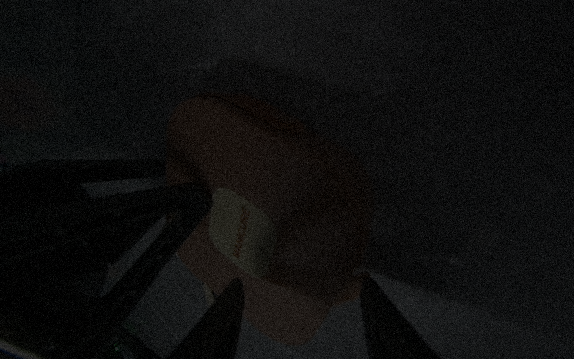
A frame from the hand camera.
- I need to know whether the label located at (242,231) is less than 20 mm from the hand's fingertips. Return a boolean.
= False
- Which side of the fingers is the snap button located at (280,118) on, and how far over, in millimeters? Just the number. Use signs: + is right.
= -5
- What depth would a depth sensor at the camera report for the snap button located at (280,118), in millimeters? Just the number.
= 86
